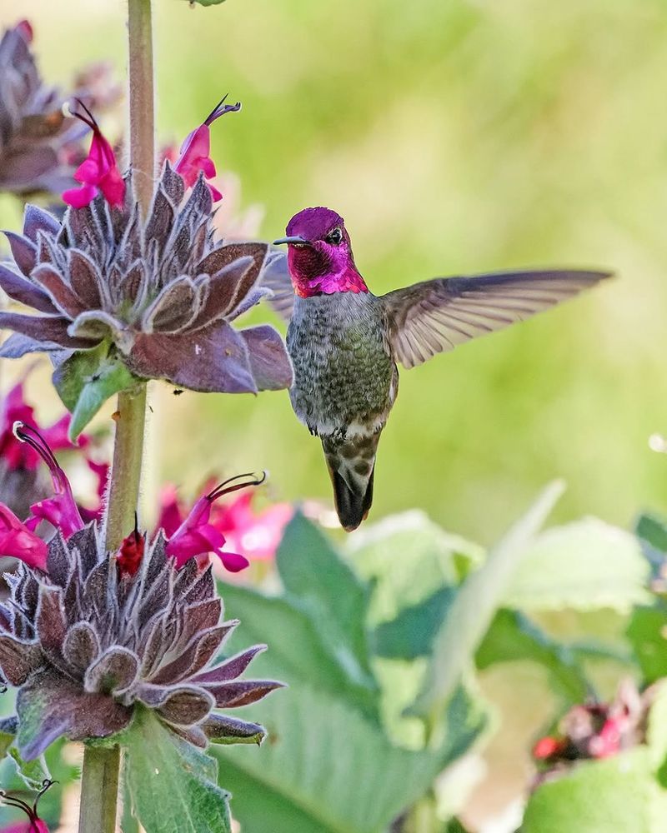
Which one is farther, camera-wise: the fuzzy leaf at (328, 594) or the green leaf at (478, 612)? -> The fuzzy leaf
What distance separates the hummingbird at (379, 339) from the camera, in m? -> 0.487 metres
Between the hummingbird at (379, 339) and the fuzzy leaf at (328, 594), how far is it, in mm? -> 90 millimetres
